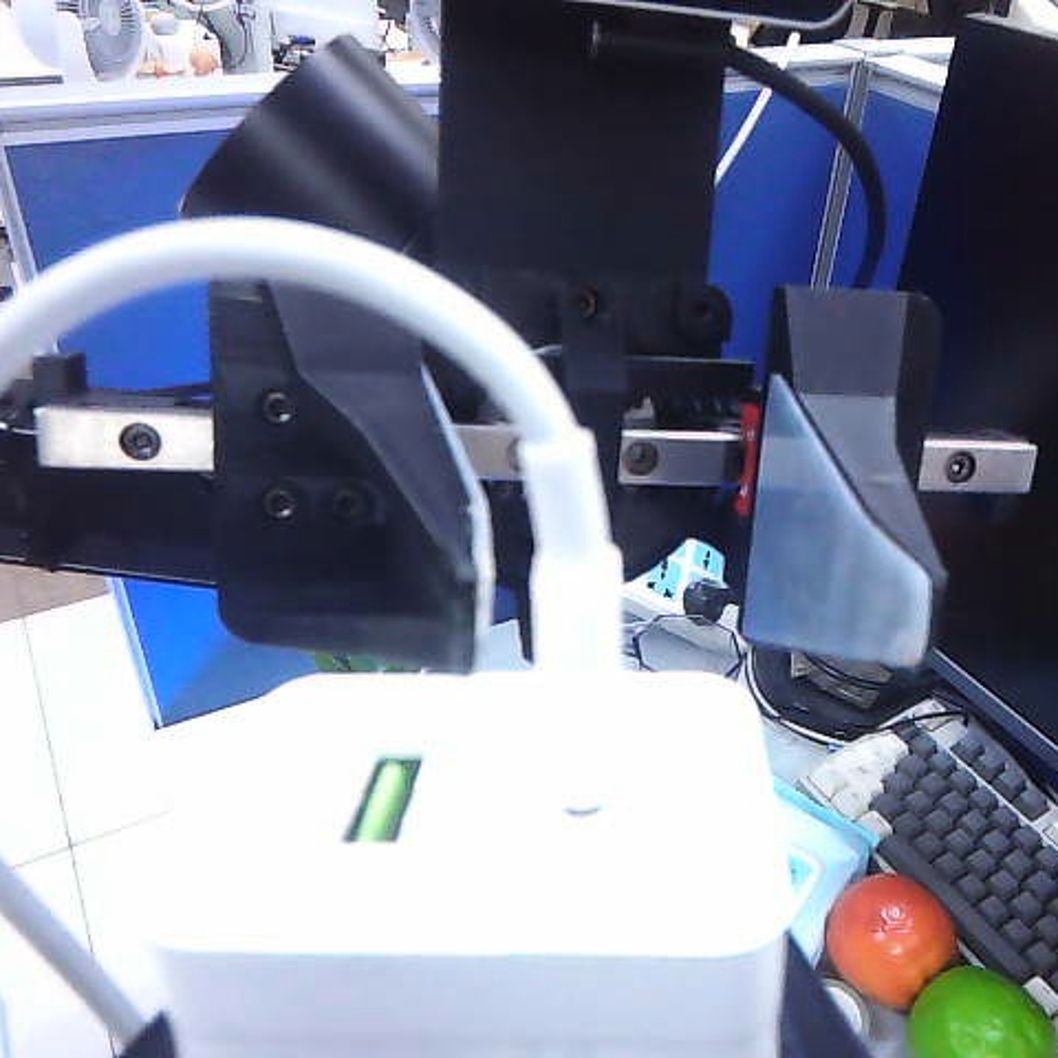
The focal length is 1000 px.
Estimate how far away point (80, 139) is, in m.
0.548
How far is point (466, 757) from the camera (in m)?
0.092
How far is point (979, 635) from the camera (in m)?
0.604
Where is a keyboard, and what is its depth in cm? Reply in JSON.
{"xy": [1054, 913], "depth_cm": 65.1}
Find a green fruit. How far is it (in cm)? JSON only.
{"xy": [973, 1012], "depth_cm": 56.5}
